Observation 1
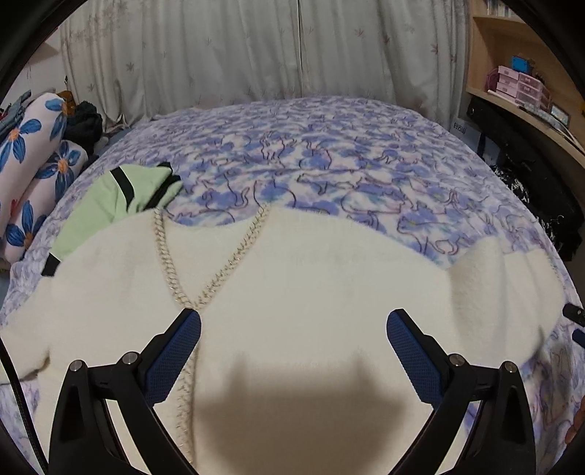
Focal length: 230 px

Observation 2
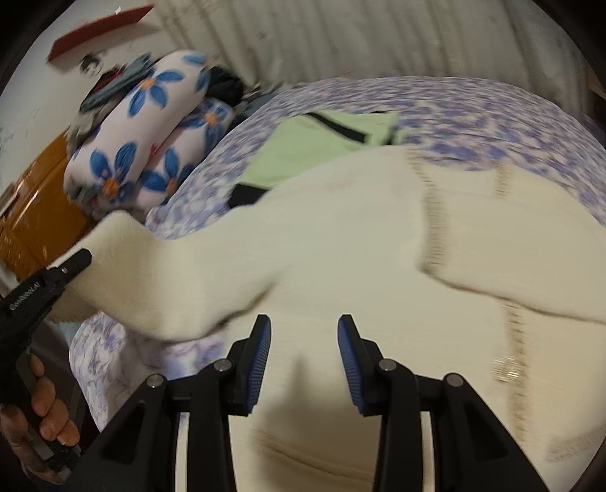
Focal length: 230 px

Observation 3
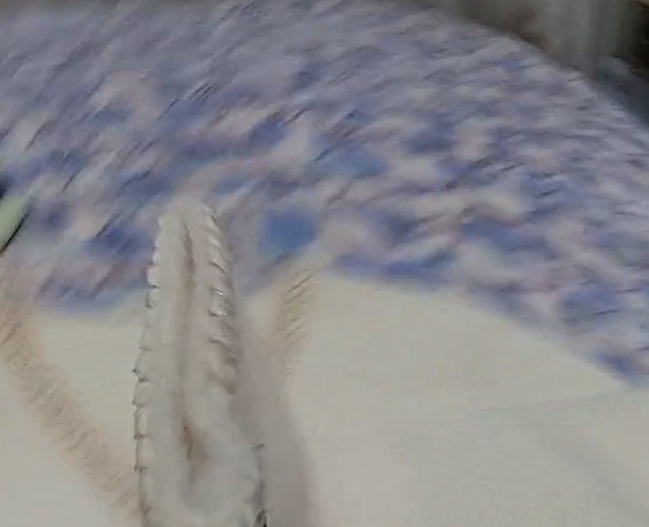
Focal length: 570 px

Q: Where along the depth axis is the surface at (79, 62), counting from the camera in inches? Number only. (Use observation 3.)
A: 25.2
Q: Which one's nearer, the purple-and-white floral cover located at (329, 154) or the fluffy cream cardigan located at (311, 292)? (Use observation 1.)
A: fluffy cream cardigan
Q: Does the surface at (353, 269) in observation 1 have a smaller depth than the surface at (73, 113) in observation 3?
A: Yes.
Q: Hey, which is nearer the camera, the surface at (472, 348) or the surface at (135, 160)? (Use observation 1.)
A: surface at (472, 348)
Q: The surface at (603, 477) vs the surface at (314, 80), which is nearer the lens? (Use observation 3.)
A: surface at (603, 477)
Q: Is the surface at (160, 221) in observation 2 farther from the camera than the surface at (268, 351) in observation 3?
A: Yes.
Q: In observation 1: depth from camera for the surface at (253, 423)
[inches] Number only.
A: 5.7
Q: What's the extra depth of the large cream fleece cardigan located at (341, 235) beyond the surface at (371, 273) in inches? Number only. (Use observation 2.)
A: 1.5
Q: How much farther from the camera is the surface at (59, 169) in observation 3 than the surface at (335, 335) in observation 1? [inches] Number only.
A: 9.2
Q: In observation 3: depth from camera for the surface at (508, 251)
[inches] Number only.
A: 17.5
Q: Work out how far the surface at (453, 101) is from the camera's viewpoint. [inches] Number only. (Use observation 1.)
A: 30.4
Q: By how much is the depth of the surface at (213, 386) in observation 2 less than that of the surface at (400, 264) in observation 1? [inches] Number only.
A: 7.5
